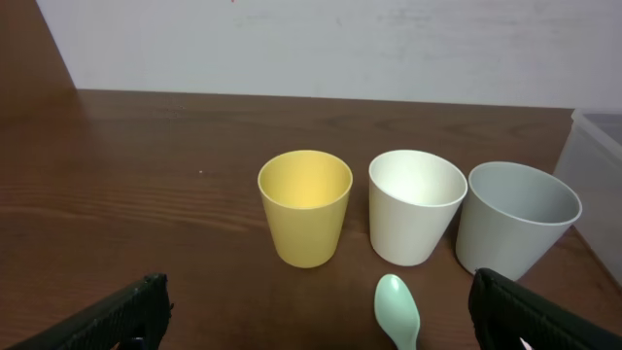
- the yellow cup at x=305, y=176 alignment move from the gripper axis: left by 0.3 inches and down by 2.3 inches
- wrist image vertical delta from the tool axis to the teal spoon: down by 4.9 inches
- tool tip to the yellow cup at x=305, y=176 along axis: 7.6 inches
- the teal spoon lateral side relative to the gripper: right
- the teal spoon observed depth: 9.4 inches
